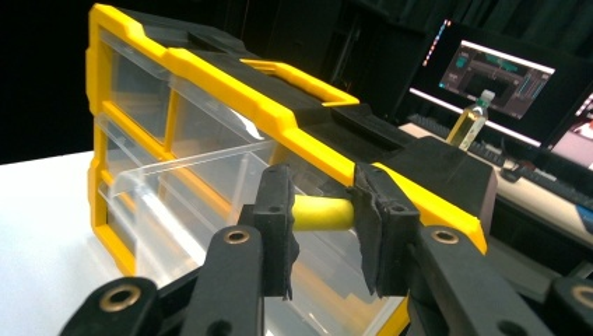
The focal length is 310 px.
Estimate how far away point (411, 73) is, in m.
1.49
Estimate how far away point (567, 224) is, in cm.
91.3
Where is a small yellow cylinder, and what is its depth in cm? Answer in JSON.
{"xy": [320, 213], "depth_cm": 9.2}
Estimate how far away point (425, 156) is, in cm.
21.8
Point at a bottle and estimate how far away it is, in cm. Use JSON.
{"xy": [470, 119], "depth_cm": 113.5}
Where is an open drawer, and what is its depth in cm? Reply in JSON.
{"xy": [210, 184], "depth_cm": 18.8}
